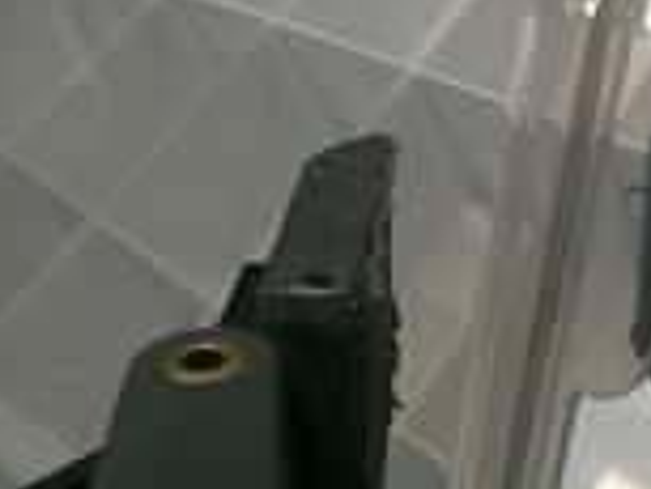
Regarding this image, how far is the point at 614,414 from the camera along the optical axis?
0.22 metres

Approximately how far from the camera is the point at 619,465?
0.21 metres

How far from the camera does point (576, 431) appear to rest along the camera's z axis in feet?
0.73

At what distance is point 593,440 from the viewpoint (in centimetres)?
22.0

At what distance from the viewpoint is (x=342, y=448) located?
0.251ft
